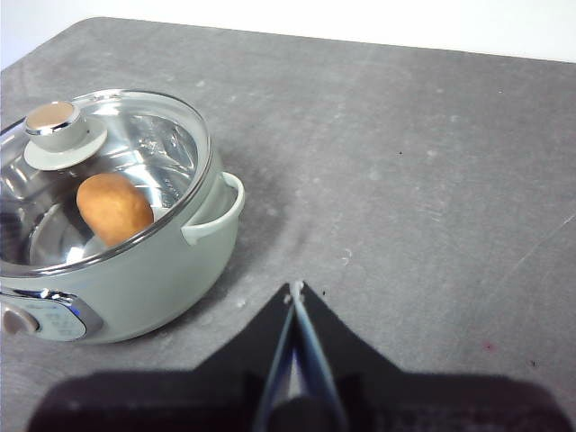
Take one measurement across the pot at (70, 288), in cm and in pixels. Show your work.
Actual size ≈ 25.9 cm
Edges: (122, 90), (122, 339)
Size in the image = 339 - 90 = 249 px
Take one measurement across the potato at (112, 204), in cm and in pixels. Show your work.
Actual size ≈ 5.6 cm
Edges: (86, 221), (137, 190)
Size in the image = √((137 - 86)² + (221 - 190)²) = 60 px
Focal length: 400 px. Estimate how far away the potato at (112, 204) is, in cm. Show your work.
Depth = focal length · actual size / size in the image = 400 · 5.6 / 60 = 37.3 cm
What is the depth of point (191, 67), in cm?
75.0
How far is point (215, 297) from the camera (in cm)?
42.9
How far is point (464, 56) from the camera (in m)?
0.695
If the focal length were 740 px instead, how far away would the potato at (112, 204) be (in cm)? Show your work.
Depth = focal length · actual size / size in the image = 740 · 5.6 / 60 = 69.1 cm
